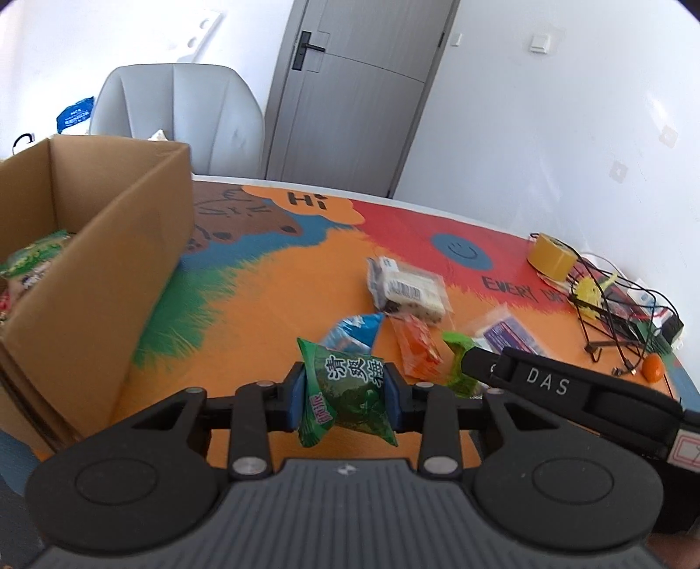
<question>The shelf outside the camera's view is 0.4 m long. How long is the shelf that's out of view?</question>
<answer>0.4 m</answer>
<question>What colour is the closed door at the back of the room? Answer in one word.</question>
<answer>Grey</answer>
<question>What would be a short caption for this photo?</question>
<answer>Gripper holding a packet over a painted table</answer>
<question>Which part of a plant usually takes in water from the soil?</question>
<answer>The roots</answer>
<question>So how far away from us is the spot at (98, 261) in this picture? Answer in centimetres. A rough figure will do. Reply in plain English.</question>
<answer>Around 11 centimetres.</answer>
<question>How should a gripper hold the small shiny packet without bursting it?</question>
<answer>Gently, with light pressure</answer>
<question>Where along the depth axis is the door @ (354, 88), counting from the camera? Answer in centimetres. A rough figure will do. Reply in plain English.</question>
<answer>That's 156 centimetres.</answer>
